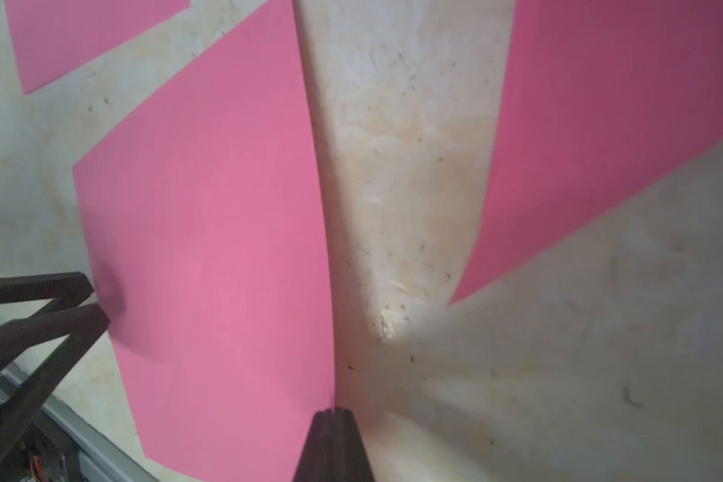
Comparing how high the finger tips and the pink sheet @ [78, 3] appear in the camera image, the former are lower.
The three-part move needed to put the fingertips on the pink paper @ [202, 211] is 57 millimeters left, 42 millimeters up and 56 millimeters forward.
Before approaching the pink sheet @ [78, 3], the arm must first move 135 millimeters left and 122 millimeters up.
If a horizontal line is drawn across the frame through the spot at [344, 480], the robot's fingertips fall above it.
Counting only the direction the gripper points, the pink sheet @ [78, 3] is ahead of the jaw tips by 129 millimeters.
